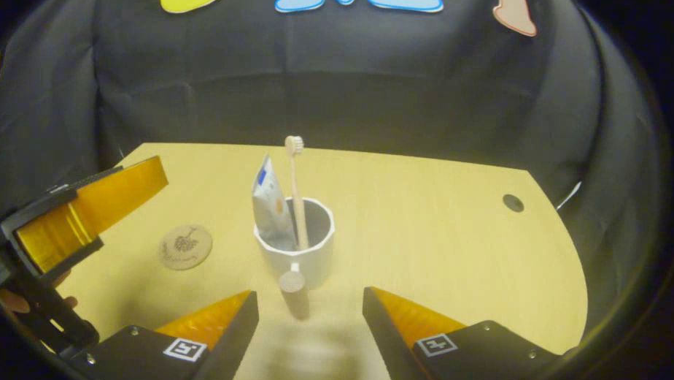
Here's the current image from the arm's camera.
Operator: Could you work out the distance between the toothbrush located at (294, 186) and the round coaster located at (185, 246)?
Robot: 8.4in.
Operator: How far is the white cup located at (303, 254) away from the toothpaste tube located at (268, 199)?
Robot: 2.5in.
Operator: Find the depth of the toothbrush located at (294, 186).
Robot: 9.3in.
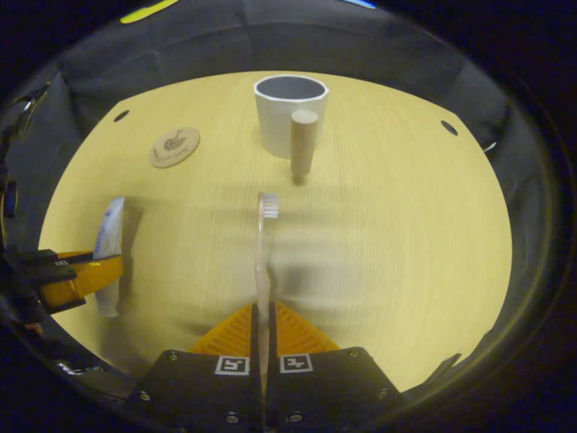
Operator: Could you work out the distance between the white cup located at (285, 112) and the coaster located at (175, 146)?
Robot: 7.6in.
Operator: How far is the toothpaste located at (107, 241) away from the light wooden desktop located at (387, 241)?
Robot: 12.4in.
Operator: Find the depth of the light wooden desktop located at (387, 241).
Robot: 7.9in.
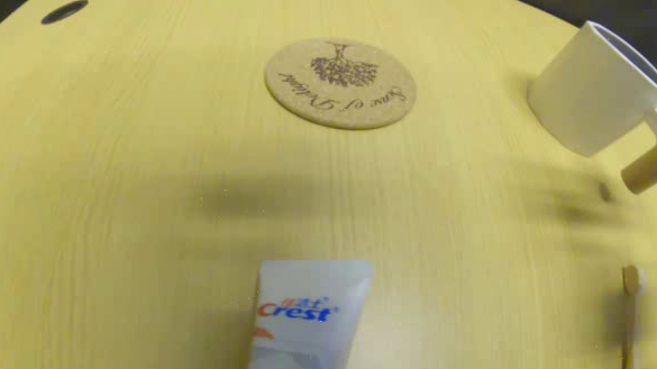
Operator: Could you work out the distance between the point at (519, 94) and the desktop located at (62, 236)?
Robot: 13.1in.
Operator: How far is the point at (127, 205) away from the point at (514, 93)?
Robot: 11.3in.
Operator: Find the depth of the point at (100, 251).
Robot: 5.7in.
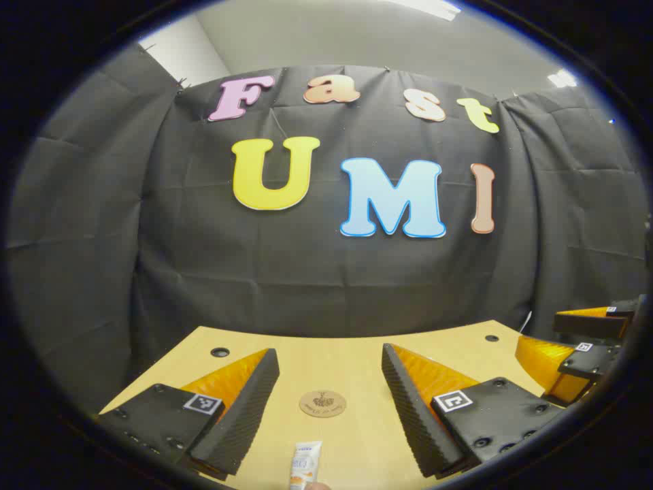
Operator: Could you work out the distance between the round brown coaster located at (323, 403) and the point at (173, 203)?
Robot: 39.5in.
Operator: How far is the point at (346, 271) away from the point at (402, 222)?
Robot: 12.0in.
Operator: Find the depth of the point at (247, 290).
Robot: 30.6in.
